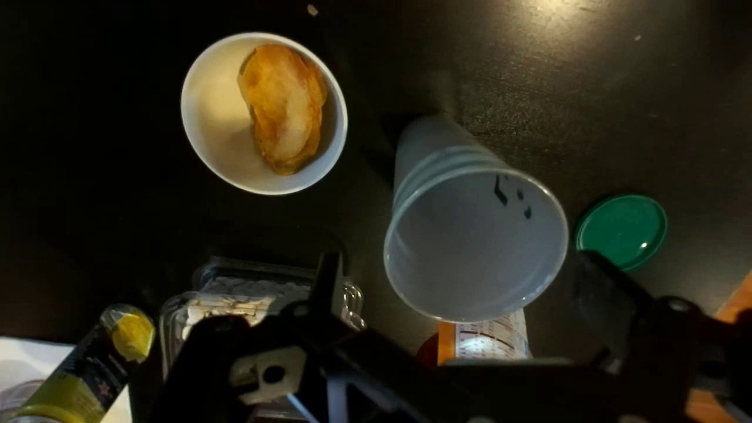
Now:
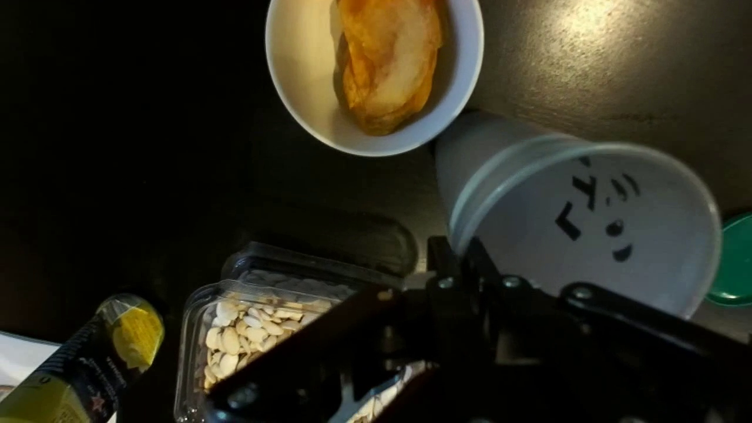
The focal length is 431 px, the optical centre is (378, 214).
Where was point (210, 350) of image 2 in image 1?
hidden
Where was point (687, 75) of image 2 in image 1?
[538, 97]
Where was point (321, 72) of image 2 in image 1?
[242, 125]
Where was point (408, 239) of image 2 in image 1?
[338, 242]
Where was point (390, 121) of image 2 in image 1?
[293, 164]
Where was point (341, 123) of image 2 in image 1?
[257, 167]
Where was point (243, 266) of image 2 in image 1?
[209, 274]
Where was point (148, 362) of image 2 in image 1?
[144, 354]
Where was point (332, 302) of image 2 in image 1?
[278, 299]
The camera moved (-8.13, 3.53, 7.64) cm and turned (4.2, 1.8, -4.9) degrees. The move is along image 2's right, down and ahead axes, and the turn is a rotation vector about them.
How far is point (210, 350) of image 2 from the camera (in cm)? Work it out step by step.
In image 1: hidden, so can't triangulate
Estimated depth ≈ 31.0 cm
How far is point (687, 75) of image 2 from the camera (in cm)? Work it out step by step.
In image 1: (538, 97)
Lens distortion: small
Without the rotation = (538, 97) rotated by (-4.2, -1.8, 4.9) degrees = (528, 144)
Parallax in x = 528 - 687 = -159 px
Pixels from centre = 528 - 378 = 150 px
Depth = (focal length × move right - pixels from centre × move ahead) / parallax = (431 × (-8.13) - 150 × 7.64) / (-159) = (-3504.03 - 1146) / (-159) = -4650.03 / (-159) = 29.2 cm
